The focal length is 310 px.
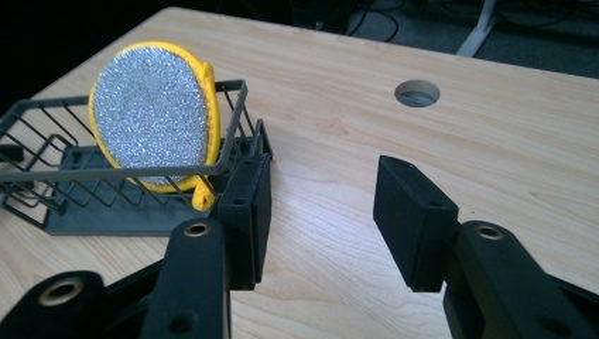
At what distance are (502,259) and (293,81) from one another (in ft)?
1.23

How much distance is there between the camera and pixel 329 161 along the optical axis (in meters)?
0.31

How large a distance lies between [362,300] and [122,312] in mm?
199

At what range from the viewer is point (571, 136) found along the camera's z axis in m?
0.29

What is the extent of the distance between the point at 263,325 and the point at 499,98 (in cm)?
32.9

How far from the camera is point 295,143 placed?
337mm

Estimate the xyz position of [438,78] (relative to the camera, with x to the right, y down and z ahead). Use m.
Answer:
(0.167, -0.109, 0.365)

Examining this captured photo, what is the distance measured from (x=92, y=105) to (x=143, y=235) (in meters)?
0.12

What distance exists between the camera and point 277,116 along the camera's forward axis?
0.37m

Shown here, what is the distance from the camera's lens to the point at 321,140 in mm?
334

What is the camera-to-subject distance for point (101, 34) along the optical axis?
707mm

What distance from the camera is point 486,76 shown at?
355mm

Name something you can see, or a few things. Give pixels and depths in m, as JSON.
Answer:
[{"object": "sponge", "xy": [151, 116], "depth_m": 0.239}]

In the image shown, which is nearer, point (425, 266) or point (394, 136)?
point (425, 266)

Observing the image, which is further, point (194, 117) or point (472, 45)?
point (472, 45)

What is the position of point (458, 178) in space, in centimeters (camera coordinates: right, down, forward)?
(14.5, 0.9, 27.9)

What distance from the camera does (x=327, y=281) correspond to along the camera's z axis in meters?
0.24

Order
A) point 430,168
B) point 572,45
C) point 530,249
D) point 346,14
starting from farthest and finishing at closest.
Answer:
point 346,14 > point 572,45 > point 430,168 > point 530,249
